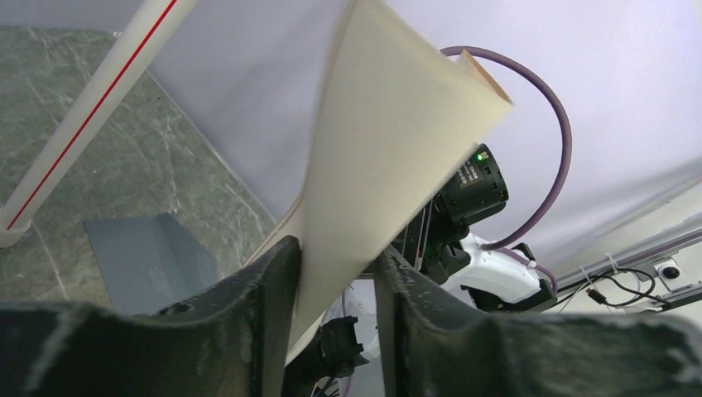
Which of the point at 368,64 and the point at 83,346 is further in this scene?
the point at 368,64

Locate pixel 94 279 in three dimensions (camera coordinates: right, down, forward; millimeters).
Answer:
(-338, 104, 468)

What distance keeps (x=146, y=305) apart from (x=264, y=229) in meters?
0.318

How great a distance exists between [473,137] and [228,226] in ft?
2.204

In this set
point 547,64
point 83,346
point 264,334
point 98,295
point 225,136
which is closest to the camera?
point 83,346

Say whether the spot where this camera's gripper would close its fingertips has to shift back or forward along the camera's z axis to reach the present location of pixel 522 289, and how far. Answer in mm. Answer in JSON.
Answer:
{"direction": "forward", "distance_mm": 328}

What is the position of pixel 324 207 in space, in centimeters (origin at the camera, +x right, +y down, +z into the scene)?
(-0.9, 0.2, 12.9)

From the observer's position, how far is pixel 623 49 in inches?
25.47

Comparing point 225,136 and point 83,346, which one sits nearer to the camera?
point 83,346

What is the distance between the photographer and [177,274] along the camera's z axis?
56.7cm

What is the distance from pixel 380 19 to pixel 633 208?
0.894 metres

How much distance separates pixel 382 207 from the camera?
0.121m

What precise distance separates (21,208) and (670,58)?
996 millimetres

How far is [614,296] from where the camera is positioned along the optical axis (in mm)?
673

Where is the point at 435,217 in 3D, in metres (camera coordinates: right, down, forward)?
(0.081, 0.016, 0.339)

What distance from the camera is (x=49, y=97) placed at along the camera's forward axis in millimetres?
556

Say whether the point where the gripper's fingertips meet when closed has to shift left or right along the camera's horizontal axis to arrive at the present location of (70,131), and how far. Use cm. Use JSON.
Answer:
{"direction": "left", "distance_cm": 23.2}

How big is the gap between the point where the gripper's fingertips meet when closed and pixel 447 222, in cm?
21.4

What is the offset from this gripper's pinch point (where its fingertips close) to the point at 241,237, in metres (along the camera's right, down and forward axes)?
(-0.214, 0.057, 0.574)

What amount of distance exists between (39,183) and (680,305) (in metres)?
0.899

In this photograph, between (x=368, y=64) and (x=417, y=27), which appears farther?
(x=417, y=27)

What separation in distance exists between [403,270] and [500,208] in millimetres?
254

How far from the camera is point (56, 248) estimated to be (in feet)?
1.486

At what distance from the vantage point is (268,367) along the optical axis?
95 mm

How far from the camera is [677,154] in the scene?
2.311 feet

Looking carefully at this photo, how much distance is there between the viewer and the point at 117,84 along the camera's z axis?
0.274 metres

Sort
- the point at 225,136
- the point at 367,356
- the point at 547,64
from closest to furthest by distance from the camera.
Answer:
the point at 367,356, the point at 547,64, the point at 225,136
